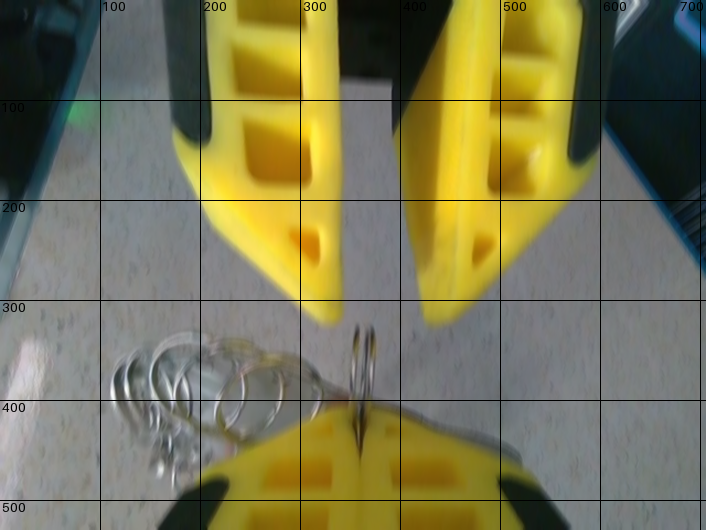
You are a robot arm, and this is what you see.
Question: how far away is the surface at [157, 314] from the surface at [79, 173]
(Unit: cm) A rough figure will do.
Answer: ~14cm

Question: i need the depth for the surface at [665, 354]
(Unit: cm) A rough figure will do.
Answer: ~43cm

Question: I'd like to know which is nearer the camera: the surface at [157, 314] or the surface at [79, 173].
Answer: The surface at [157, 314]

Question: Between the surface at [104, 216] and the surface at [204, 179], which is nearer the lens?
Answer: The surface at [204, 179]

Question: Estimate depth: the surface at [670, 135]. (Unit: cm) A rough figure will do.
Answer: ~62cm

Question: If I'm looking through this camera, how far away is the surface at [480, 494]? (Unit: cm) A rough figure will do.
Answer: ~6cm

